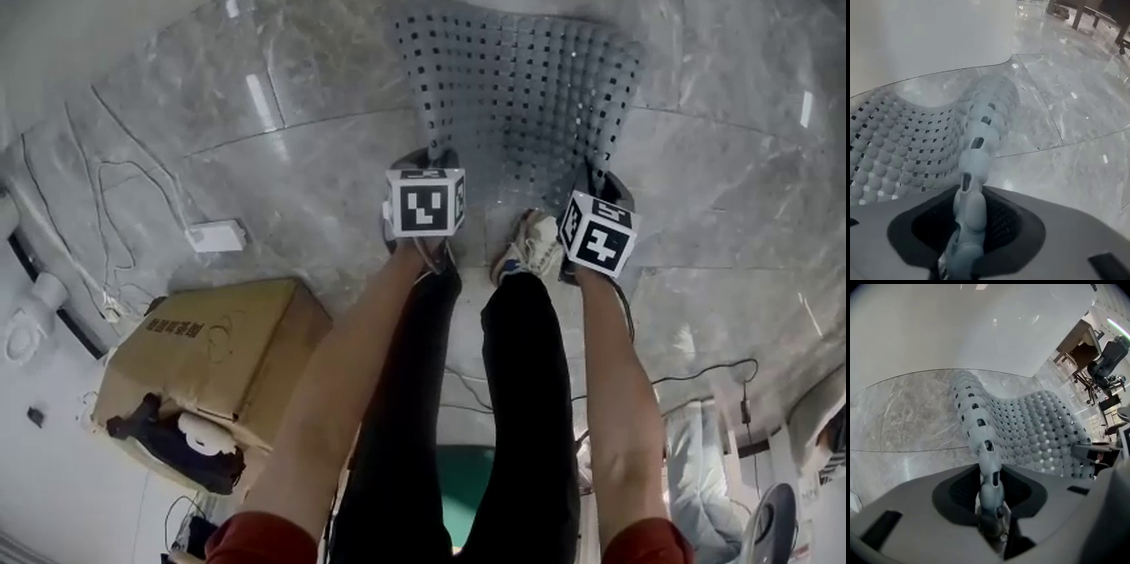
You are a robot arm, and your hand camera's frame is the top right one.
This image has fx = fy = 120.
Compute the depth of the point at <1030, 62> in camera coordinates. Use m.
Roughly 0.398 metres.
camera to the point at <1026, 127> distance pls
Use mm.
The point at <1026, 127> sits about 297 millimetres away.
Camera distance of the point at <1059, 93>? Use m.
Roughly 0.344 metres from the viewpoint.
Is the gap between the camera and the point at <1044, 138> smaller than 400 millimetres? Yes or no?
Yes
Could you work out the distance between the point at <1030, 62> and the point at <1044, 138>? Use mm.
306 millimetres or so.
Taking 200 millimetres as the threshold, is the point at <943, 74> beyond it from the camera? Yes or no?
Yes
